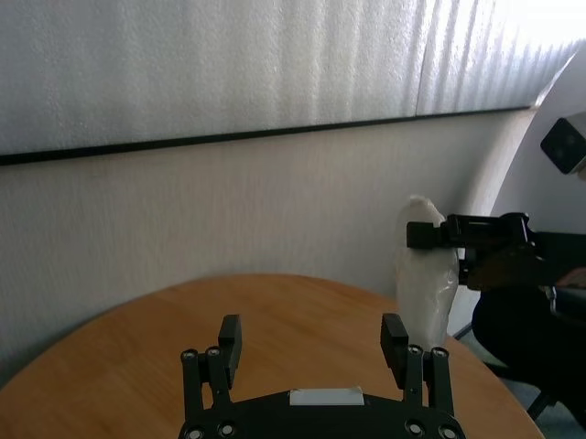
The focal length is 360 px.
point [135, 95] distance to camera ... 45.3 cm
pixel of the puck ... no puck in view
